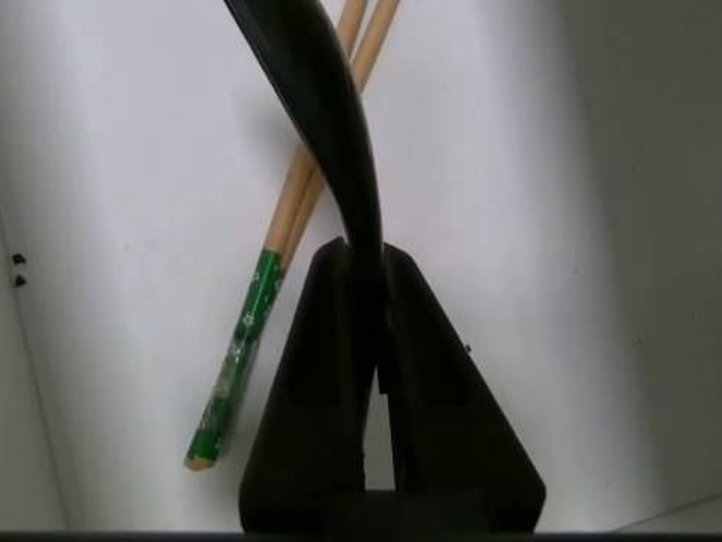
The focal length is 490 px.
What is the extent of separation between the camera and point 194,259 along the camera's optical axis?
15.8 centimetres

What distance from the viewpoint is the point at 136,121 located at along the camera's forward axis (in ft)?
0.507

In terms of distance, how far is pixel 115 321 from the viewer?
15.9 centimetres

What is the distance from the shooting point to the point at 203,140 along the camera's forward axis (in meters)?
0.155

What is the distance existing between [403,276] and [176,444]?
11.0cm

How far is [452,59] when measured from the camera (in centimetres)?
16.1

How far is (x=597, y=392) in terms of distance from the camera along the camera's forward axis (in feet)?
0.562

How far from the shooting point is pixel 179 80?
153 mm

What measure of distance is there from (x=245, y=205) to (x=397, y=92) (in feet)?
0.202

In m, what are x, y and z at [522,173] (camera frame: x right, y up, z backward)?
(0.053, 0.032, -0.165)

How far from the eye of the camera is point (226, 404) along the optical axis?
0.161m

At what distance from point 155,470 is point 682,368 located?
184 millimetres

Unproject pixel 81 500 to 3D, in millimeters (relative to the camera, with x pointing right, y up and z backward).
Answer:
(-96, -79, -161)

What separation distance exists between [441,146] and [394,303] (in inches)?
3.25

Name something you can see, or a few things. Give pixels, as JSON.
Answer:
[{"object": "black spoon", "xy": [307, 76]}]
